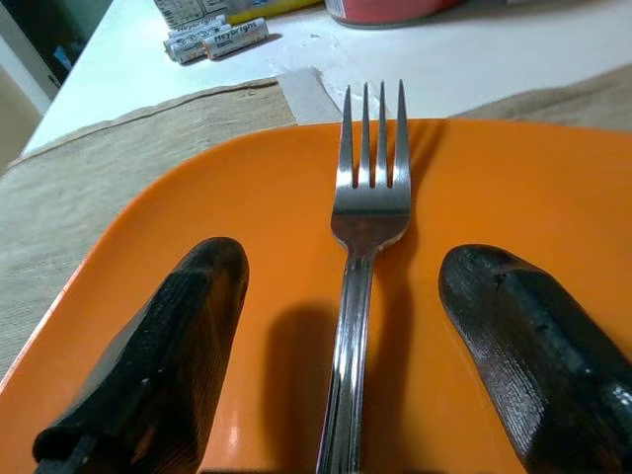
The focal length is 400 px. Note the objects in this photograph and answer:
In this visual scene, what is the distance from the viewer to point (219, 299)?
81 millimetres

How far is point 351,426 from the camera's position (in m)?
0.088

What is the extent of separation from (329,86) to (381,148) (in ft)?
0.308

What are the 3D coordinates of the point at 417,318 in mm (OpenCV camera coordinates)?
(27, 23, 105)

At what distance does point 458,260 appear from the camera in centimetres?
9.6

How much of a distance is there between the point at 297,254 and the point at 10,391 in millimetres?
86

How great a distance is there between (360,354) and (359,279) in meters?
0.021

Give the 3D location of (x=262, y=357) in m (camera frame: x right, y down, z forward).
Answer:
(-0.015, 0.035, 0.108)

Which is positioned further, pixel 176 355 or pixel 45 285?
pixel 45 285

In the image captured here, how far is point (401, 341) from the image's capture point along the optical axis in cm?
10.2

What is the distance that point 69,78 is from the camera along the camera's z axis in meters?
0.326

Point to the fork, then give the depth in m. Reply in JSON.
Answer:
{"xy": [360, 257], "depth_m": 0.115}

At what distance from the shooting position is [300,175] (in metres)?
0.144

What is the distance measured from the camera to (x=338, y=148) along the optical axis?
0.146 meters

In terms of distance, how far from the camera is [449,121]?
0.143 metres

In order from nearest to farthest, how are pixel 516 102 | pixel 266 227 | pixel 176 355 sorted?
1. pixel 176 355
2. pixel 266 227
3. pixel 516 102

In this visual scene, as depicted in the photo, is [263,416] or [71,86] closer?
[263,416]
